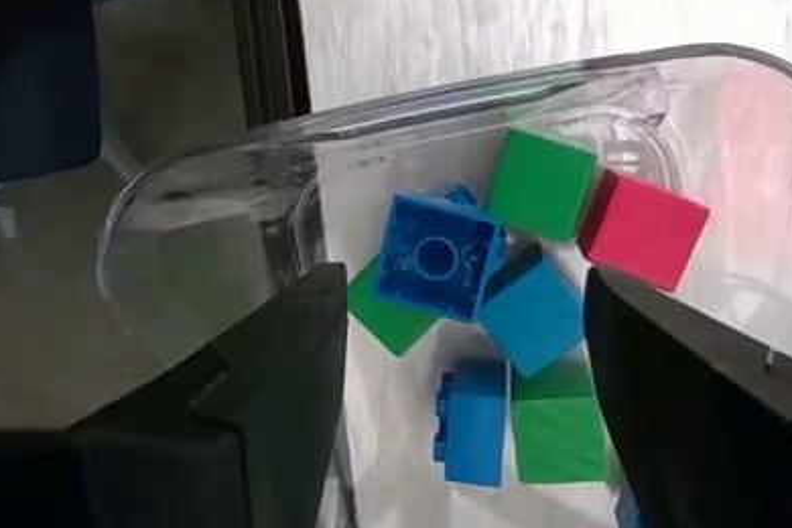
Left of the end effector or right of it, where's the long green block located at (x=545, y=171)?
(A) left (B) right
(B)

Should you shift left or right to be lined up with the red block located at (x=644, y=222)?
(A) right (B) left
(A)

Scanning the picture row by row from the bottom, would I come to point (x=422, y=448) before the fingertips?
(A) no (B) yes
(B)

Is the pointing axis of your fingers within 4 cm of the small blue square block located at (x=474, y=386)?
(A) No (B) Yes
(A)

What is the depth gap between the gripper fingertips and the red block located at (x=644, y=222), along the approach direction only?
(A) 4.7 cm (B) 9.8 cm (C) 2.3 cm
(B)

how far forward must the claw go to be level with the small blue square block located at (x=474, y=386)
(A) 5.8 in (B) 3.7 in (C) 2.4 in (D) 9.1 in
(B)

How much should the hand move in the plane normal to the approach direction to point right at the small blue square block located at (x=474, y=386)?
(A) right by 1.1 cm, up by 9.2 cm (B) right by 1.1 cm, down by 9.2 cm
(B)

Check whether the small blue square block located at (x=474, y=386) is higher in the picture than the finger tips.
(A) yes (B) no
(B)

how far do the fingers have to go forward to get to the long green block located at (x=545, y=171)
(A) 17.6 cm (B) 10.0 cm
(B)

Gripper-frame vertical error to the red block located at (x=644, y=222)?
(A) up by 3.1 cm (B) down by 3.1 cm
(B)

